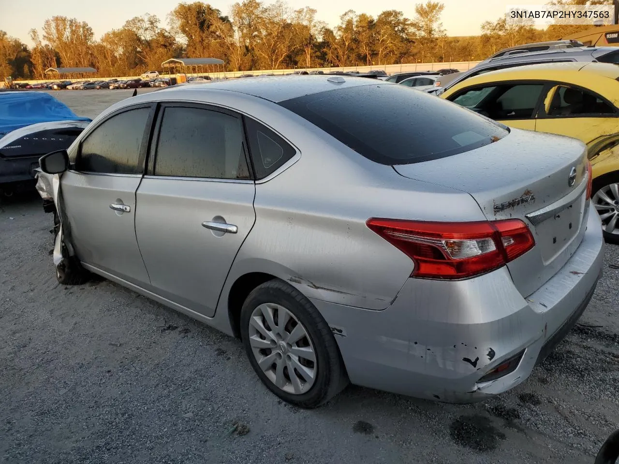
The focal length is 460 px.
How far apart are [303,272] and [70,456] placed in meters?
1.45

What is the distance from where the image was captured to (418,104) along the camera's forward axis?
2.80m

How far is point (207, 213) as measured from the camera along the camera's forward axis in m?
2.50

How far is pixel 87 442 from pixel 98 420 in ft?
0.53

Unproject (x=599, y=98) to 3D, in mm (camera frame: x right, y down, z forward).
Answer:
(2794, -1284, 4477)

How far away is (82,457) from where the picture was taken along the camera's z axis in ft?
7.32

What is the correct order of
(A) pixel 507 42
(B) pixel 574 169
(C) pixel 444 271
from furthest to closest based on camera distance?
1. (A) pixel 507 42
2. (B) pixel 574 169
3. (C) pixel 444 271

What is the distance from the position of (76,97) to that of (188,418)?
45.0m

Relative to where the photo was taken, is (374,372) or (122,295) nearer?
(374,372)

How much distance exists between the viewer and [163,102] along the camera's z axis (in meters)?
2.95

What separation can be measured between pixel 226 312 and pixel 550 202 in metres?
1.73

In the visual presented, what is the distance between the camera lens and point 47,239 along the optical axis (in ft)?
18.2

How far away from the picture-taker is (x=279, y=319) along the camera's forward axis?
7.57ft

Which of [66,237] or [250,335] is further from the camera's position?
[66,237]

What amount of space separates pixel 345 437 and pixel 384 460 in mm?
231

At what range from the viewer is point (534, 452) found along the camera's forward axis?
2053 mm

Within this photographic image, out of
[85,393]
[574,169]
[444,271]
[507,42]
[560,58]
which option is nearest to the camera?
[444,271]

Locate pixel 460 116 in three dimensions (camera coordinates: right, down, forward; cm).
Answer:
(91, -69, 279)

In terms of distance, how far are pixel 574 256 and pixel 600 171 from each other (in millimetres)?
2384

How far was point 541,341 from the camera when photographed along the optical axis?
1.92 m

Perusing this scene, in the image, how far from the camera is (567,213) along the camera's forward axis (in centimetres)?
217

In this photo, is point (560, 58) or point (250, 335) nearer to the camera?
point (250, 335)

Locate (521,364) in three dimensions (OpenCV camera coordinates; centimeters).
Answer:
(86, 54, 188)
